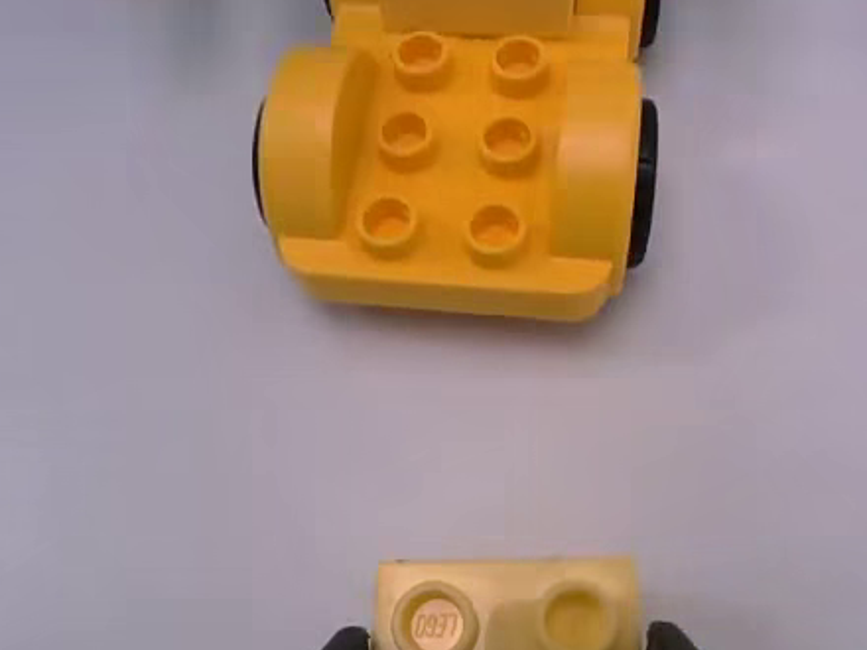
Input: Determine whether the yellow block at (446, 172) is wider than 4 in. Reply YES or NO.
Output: NO
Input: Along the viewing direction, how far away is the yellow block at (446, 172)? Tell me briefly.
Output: 4.7 in.
